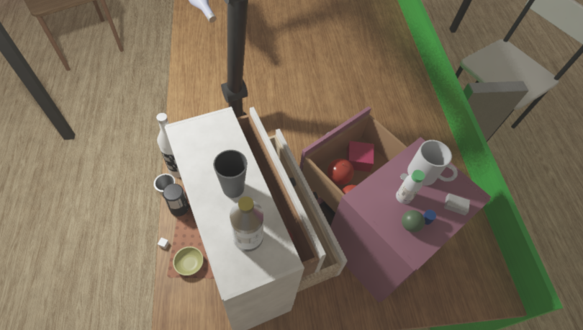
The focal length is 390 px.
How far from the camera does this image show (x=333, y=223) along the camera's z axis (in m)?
1.182

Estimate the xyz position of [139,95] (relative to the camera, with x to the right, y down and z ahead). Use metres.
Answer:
(-1.017, -0.466, 2.608)

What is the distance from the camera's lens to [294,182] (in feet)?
3.375

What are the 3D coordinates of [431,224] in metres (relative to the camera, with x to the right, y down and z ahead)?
(0.368, 0.156, 1.021)

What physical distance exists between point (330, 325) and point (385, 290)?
203 mm

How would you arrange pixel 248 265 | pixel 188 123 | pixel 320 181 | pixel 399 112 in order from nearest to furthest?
pixel 248 265
pixel 188 123
pixel 320 181
pixel 399 112

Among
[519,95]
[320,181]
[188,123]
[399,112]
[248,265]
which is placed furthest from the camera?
[519,95]

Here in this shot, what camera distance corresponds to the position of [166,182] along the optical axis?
136.5 centimetres

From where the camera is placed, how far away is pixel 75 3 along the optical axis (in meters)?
2.378

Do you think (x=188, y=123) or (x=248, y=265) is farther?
(x=188, y=123)

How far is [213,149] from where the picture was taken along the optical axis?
0.992m

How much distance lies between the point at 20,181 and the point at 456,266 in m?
2.298

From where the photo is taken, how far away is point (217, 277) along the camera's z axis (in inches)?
32.23

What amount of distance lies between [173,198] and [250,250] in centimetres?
49.3

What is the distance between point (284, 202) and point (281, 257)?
19.0 cm

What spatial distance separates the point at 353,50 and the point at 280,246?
1.271m

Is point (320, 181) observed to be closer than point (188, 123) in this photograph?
No

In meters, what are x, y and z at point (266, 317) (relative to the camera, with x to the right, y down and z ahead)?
(-0.072, 0.443, 1.126)

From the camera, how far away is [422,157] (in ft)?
3.325

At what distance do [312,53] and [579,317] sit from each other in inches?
75.75

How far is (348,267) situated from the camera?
128.0cm

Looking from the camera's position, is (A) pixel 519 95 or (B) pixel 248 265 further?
(A) pixel 519 95

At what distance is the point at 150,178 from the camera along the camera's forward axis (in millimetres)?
2277
